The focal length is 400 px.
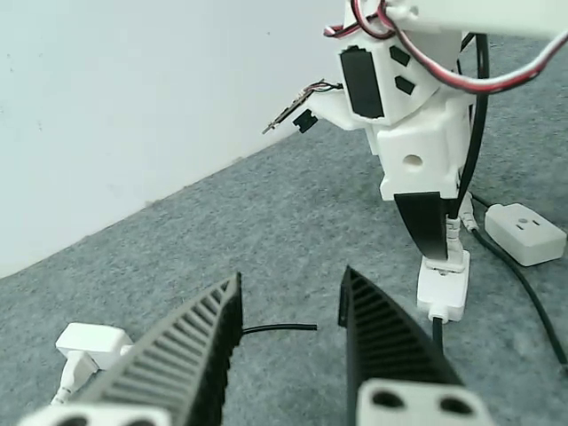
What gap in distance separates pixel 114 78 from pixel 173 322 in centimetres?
37.2

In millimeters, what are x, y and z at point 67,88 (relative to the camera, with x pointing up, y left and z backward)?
(121, 206, -385)

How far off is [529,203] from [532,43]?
38.6 centimetres

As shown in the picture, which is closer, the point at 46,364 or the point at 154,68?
the point at 46,364

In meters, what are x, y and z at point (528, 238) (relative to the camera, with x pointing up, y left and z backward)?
(-0.016, -0.164, -0.268)

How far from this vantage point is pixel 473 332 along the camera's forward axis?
0.25 meters

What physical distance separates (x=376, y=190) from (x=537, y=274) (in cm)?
15.7

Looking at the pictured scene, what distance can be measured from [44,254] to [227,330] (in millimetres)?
409

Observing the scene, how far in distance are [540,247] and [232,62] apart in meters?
0.36

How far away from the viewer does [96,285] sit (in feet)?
1.23

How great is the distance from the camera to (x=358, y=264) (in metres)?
0.32

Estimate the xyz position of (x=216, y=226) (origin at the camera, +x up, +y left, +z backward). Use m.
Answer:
(-0.013, 0.067, -0.404)

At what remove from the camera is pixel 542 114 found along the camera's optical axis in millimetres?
425

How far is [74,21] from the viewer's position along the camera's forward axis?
0.37m

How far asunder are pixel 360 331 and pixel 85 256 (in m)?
0.39

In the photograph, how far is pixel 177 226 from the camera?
42.2 cm

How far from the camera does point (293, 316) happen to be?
289 millimetres

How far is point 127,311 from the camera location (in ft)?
1.10

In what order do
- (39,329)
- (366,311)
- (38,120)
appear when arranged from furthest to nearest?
1. (38,120)
2. (39,329)
3. (366,311)

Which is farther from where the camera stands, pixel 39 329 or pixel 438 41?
pixel 39 329

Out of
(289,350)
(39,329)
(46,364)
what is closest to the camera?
(289,350)

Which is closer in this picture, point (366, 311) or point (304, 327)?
point (366, 311)

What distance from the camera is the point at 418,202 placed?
0.715 ft
